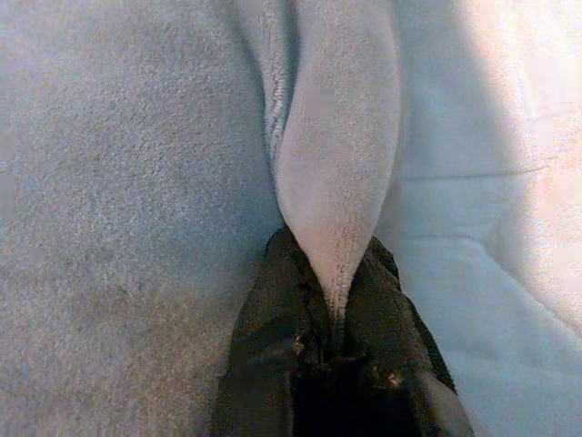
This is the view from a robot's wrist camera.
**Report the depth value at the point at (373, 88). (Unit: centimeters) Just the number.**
8.1

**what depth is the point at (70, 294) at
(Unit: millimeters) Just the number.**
74

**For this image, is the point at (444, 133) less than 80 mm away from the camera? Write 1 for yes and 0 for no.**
0

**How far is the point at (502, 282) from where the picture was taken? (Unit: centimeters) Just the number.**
13.0

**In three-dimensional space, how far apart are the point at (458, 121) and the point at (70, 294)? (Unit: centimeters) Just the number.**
14.9

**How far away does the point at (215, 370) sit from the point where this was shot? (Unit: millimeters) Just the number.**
72

